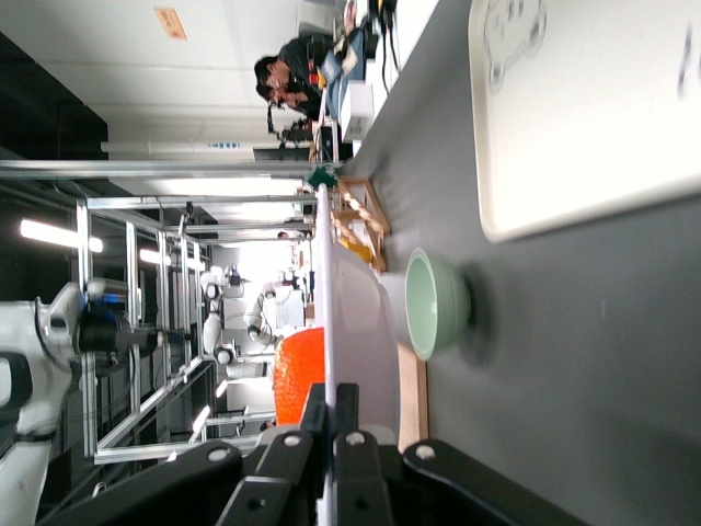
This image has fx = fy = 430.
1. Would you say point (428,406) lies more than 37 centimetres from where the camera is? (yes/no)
yes
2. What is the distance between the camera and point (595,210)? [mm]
about 296 millimetres
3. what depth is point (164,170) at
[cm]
about 136.2 centimetres
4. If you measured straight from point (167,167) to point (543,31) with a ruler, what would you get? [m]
about 1.274 metres
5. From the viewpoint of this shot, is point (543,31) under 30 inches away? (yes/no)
yes
